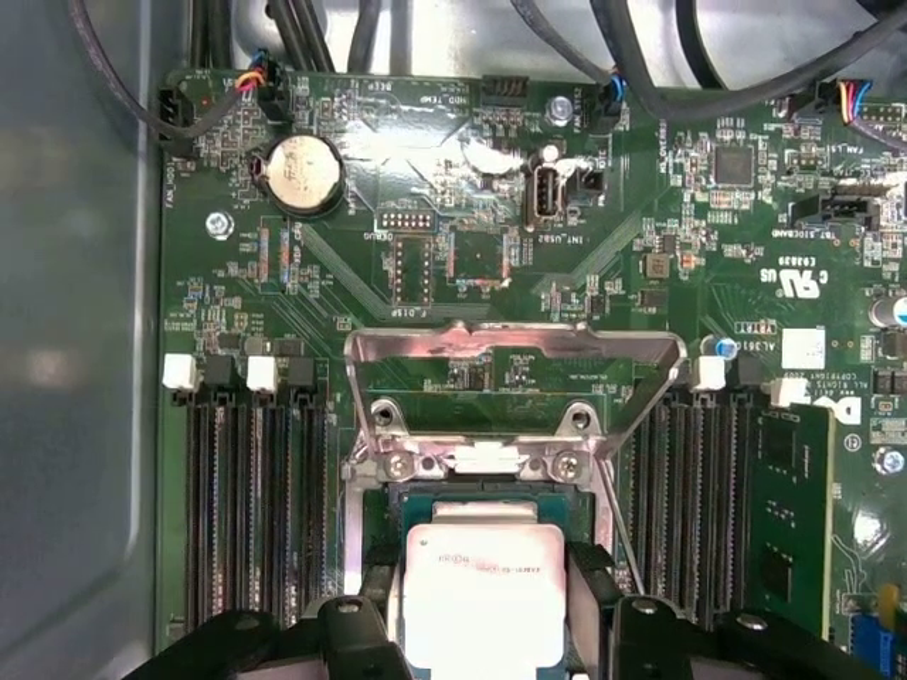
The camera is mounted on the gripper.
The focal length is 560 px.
1. Find the round silver coin battery in the camera frame (x right, y down, z forward) and report its coordinates in centimeters.
(-4.0, -4.8, 15.1)
